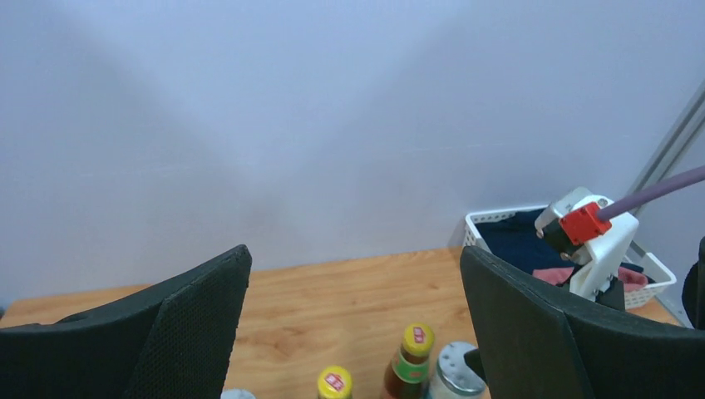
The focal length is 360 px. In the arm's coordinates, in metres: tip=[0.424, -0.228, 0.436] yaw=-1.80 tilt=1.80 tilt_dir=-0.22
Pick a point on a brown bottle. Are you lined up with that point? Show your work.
Brown bottle: at (407, 369)
Going straight down, the gripper lands: below the image
Offset right in the image ≈ 0.063 m
Offset up in the image ≈ 0.093 m
Image right, in the arm's axes = (cos(yaw), sin(yaw)) = (cos(-1.80), sin(-1.80)) = (-0.227, -0.974)
Image up, in the arm's axes = (-sin(yaw), cos(yaw)) = (0.974, -0.227)
Move = offset right × image right + offset up × image up = 0.063 × (-0.227, -0.974) + 0.093 × (0.974, -0.227) = (0.076, -0.082) m
Goal = tip + move = (0.424, -0.228) + (0.076, -0.082) = (0.500, -0.310) m
Distance to move = √(0.076² + (-0.082)²) = 0.112 m
Lined up (within 0.02 m)? 0.112 ≥ 0.02, so no
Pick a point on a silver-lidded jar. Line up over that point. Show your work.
Silver-lidded jar: at (456, 382)
Going straight down, the gripper lands: below the image
Offset right in the image ≈ 0.112 m
Offset up in the image ≈ 0.079 m
Image right, in the arm's axes = (cos(yaw), sin(yaw)) = (cos(-1.80), sin(-1.80)) = (-0.227, -0.974)
Image up, in the arm's axes = (-sin(yaw), cos(yaw)) = (0.974, -0.227)
Move = offset right × image right + offset up × image up = 0.112 × (-0.227, -0.974) + 0.079 × (0.974, -0.227) = (0.052, -0.127) m
Goal = tip + move = (0.424, -0.228) + (0.052, -0.127) = (0.476, -0.355) m
Distance to move = √(0.052² + (-0.127)²) = 0.137 m
Already lined up (within 0.02 m)? 0.137 ≥ 0.02, so no
